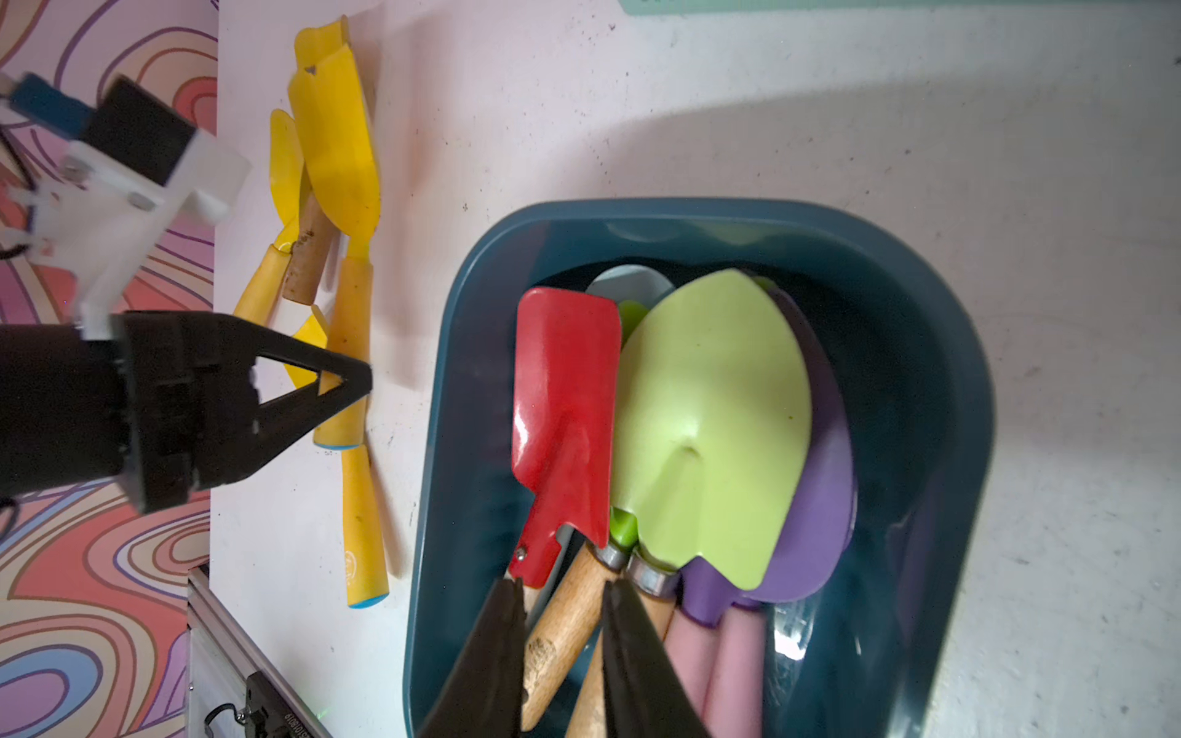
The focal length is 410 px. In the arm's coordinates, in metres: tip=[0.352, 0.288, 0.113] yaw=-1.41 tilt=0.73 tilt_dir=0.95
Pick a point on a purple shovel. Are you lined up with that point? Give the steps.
Purple shovel: pixel (818, 526)
Spot straight below the gripper: (671, 521)
Gap right in the image ≈ 0.046 m
Gap up in the image ≈ 0.005 m
Image right, in the arm's axes = (cos(yaw), sin(yaw)) = (cos(-1.41), sin(-1.41)) = (0.160, -0.987)
Image up, in the arm's axes = (-sin(yaw), cos(yaw)) = (0.987, 0.160)
Move = gap right · image right + gap up · image up = 0.046 · (0.160, -0.987) + 0.005 · (0.987, 0.160) = (0.012, -0.045) m
Goal = tip + move = (0.352, 0.288) + (0.012, -0.045) = (0.364, 0.243) m
Length of the move = √(0.012² + (-0.045)²) = 0.047 m
Lined up (within 0.02 m)? 0.047 ≥ 0.02, so no
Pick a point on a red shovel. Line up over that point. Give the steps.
Red shovel: pixel (568, 324)
Spot straight below the gripper: (671, 521)
Gap right in the image ≈ -0.037 m
Gap up in the image ≈ 0.069 m
Image right, in the arm's axes = (cos(yaw), sin(yaw)) = (cos(-1.41), sin(-1.41)) = (0.160, -0.987)
Image up, in the arm's axes = (-sin(yaw), cos(yaw)) = (0.987, 0.160)
Move = gap right · image right + gap up · image up = -0.037 · (0.160, -0.987) + 0.069 · (0.987, 0.160) = (0.062, 0.048) m
Goal = tip + move = (0.352, 0.288) + (0.062, 0.048) = (0.414, 0.336) m
Length of the move = √(0.062² + 0.048²) = 0.078 m
Lined up before the move (within 0.02 m)? 0.078 ≥ 0.02, so no
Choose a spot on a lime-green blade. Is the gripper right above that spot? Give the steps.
Lime-green blade: pixel (715, 395)
Spot straight below the gripper: (671, 521)
Gap right in the image ≈ 0.018 m
Gap up in the image ≈ 0.044 m
Image right, in the arm's axes = (cos(yaw), sin(yaw)) = (cos(-1.41), sin(-1.41)) = (0.160, -0.987)
Image up, in the arm's axes = (-sin(yaw), cos(yaw)) = (0.987, 0.160)
Move = gap right · image right + gap up · image up = 0.018 · (0.160, -0.987) + 0.044 · (0.987, 0.160) = (0.046, -0.011) m
Goal = tip + move = (0.352, 0.288) + (0.046, -0.011) = (0.398, 0.277) m
Length of the move = √(0.046² + (-0.011)²) = 0.047 m
Lined up (within 0.02 m)? 0.047 ≥ 0.02, so no
